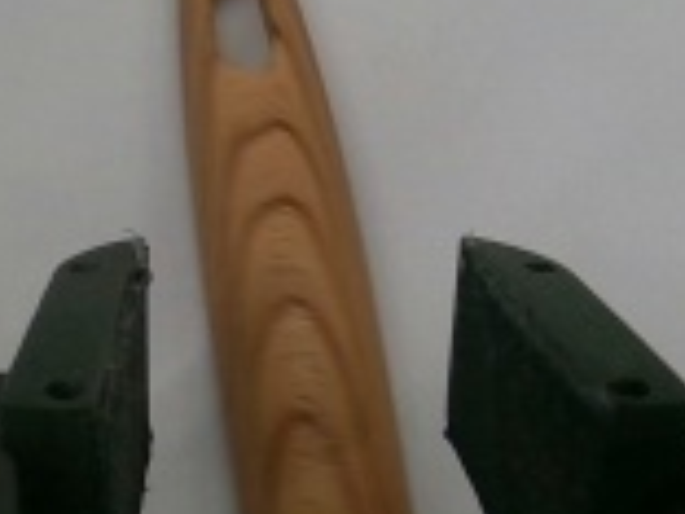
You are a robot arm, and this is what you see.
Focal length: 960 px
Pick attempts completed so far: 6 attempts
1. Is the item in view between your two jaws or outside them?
Between
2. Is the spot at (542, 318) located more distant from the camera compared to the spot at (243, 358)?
No
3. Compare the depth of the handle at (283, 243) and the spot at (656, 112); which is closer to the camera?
The handle at (283, 243)
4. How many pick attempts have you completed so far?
6 attempts
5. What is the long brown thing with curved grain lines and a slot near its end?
It looks like the wooden handle of a utensil.
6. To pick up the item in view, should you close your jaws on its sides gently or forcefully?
Gently
